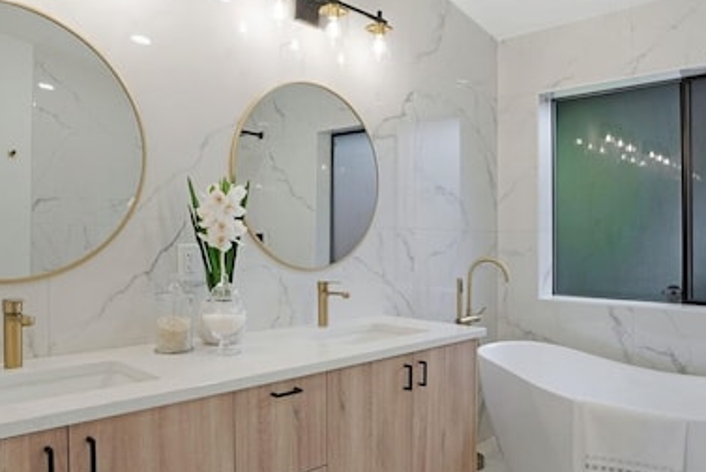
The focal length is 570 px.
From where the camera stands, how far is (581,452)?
7.50 ft

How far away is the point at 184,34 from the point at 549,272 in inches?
99.1

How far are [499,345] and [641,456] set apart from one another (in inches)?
36.8

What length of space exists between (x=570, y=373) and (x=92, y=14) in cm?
272

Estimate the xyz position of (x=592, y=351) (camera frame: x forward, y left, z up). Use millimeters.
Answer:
(3213, -1386, -665)

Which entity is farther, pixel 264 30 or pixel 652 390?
pixel 652 390

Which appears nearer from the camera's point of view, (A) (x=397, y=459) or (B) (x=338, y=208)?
(A) (x=397, y=459)

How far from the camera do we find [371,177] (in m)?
2.81

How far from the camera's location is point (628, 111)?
3.36 m

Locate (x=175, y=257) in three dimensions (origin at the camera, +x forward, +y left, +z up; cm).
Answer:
(208, 63, -8)

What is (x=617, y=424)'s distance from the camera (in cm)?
219

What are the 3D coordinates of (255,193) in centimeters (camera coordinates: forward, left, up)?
(235, 39, 17)

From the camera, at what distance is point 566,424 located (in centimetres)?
238

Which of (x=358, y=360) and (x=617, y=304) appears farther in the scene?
(x=617, y=304)

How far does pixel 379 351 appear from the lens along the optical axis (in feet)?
6.47

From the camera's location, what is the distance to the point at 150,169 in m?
2.03

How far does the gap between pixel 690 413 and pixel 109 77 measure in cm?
289

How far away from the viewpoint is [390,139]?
9.57 ft

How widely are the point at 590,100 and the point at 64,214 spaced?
301 centimetres

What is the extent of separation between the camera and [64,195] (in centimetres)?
184

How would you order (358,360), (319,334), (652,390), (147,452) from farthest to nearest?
(652,390) > (319,334) > (358,360) > (147,452)

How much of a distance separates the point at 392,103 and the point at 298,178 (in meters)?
0.73

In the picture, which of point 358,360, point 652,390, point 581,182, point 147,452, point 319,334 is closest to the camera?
point 147,452
